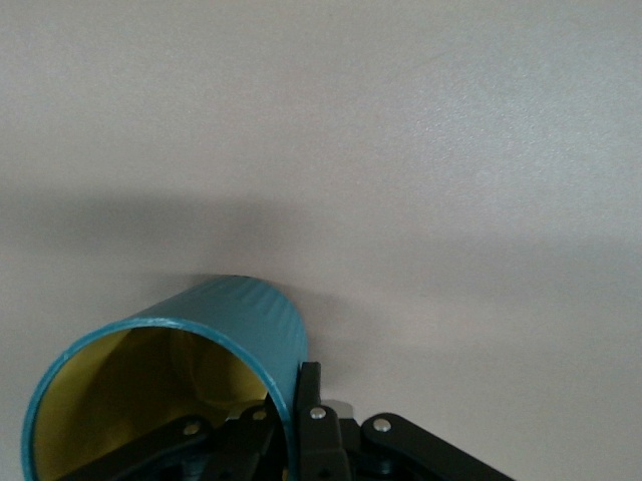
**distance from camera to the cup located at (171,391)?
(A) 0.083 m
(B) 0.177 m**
B

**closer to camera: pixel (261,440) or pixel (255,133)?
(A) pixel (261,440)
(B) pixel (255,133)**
A

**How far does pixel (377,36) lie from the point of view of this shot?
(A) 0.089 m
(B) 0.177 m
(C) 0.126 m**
B

